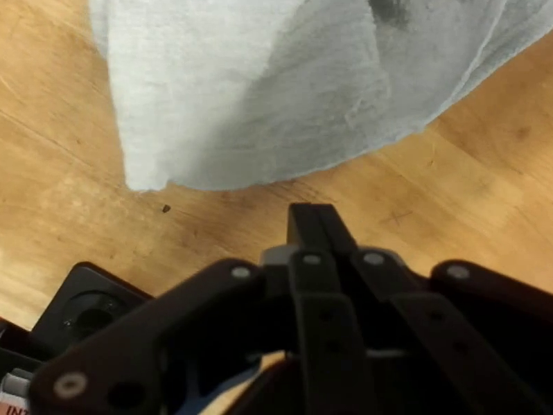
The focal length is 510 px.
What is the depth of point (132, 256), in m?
0.378
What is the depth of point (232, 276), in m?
0.117
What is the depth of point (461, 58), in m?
0.173
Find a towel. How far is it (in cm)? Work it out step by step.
Position in the image: (205, 68)
Edge pixels: (101, 54), (518, 54)
Apparent size = 518 - 101 = 417 px
Actual size ~ 15.7 cm
Distance from the camera = focal length * actual size / apparent size = 510 * 15.7 / 417 = 19.2 cm
